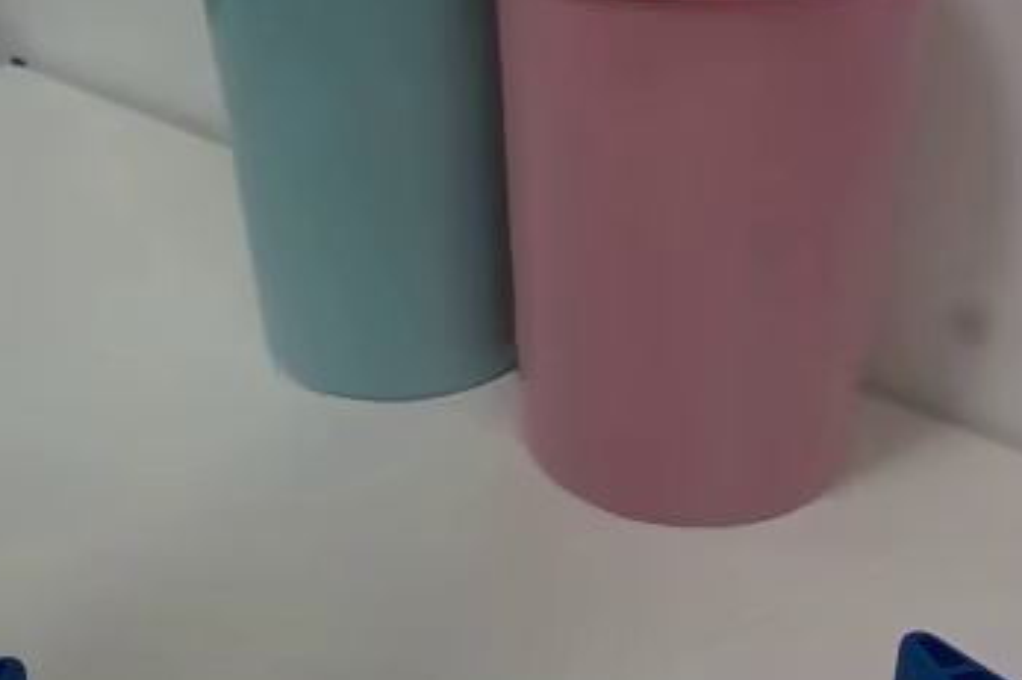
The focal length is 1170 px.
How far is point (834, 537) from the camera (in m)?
0.472
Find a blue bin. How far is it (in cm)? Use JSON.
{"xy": [357, 54], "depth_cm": 47.3}
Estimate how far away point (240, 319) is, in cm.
64.5
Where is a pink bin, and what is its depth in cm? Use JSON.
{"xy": [702, 236], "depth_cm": 40.9}
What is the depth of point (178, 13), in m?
0.847
